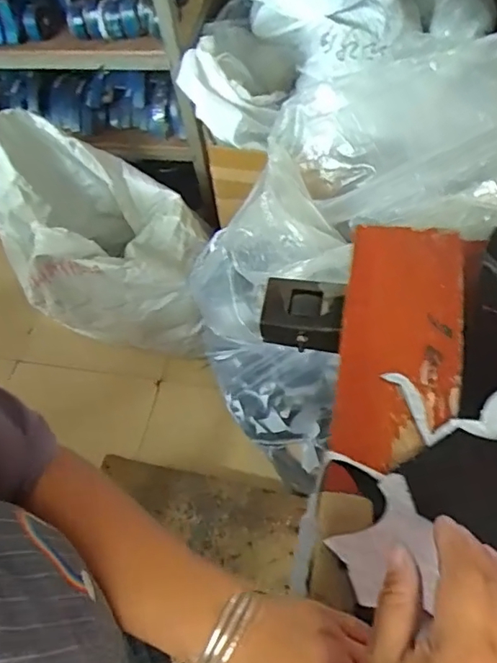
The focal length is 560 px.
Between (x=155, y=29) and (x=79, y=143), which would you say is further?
(x=79, y=143)

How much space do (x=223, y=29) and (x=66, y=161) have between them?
1.598 ft

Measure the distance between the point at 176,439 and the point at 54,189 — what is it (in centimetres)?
77.0

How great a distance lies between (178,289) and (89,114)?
0.54 m

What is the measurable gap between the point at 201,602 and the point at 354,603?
0.365 ft

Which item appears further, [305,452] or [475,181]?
[305,452]

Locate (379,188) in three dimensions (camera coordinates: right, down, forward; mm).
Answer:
(163, -178, 697)

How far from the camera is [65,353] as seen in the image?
1.64 meters

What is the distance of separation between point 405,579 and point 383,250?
0.37 m

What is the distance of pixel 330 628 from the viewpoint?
14.00 inches

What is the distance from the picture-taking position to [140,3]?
1139 millimetres

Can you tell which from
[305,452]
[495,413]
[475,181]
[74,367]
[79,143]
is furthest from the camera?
[74,367]

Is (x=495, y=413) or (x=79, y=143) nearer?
(x=495, y=413)

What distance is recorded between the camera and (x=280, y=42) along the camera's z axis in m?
1.31

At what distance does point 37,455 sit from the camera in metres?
0.38

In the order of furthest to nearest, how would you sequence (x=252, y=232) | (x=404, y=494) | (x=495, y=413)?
(x=252, y=232), (x=495, y=413), (x=404, y=494)

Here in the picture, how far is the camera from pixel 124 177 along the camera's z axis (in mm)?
1384

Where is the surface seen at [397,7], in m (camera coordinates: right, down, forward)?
(0.331, -0.720, 1.259)

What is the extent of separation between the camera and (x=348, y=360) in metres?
0.53

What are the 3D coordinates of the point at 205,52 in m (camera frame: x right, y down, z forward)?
(-0.087, -0.568, 1.144)

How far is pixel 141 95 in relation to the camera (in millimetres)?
1436

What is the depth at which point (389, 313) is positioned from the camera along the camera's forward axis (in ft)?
1.80

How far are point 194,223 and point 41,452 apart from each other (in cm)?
117.4
